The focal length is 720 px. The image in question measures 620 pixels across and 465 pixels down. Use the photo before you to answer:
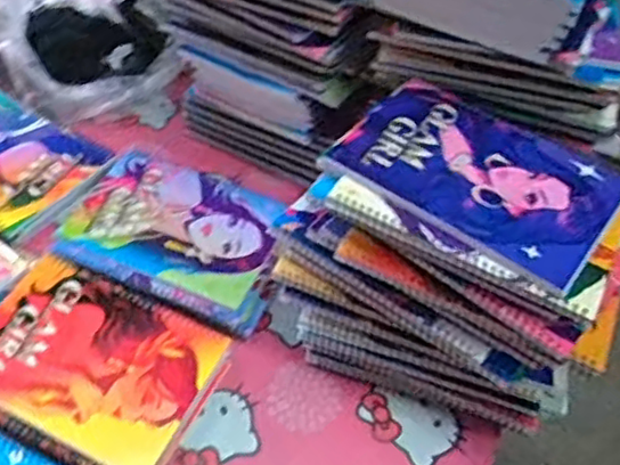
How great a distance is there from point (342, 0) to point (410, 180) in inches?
7.96

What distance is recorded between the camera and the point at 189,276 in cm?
65.9

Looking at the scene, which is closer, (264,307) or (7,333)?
(7,333)

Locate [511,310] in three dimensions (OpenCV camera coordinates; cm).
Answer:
(14.0, 5.4, 53.1)

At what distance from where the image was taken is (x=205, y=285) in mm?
653

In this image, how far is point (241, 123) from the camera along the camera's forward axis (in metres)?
0.80

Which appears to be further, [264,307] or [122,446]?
[264,307]

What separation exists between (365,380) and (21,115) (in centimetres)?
48.2

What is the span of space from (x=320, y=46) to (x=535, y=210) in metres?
0.27

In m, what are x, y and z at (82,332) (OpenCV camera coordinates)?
(-0.197, 0.087, 0.606)

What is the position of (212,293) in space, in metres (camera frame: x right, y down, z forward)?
(-0.089, 0.055, 0.651)

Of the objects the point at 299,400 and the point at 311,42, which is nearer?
the point at 299,400

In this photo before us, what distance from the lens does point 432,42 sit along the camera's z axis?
63.5 centimetres

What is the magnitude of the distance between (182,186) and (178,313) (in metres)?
0.16

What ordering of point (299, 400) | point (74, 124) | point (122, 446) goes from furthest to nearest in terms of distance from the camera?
point (74, 124)
point (299, 400)
point (122, 446)

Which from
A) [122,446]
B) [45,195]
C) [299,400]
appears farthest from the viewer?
[45,195]

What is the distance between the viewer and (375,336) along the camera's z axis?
1.973 feet

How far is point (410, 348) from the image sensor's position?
0.60 m

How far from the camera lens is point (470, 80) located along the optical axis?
650mm

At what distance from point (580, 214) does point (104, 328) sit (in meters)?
0.39

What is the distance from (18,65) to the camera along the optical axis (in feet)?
2.60

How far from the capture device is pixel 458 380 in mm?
606

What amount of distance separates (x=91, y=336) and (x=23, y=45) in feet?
1.26
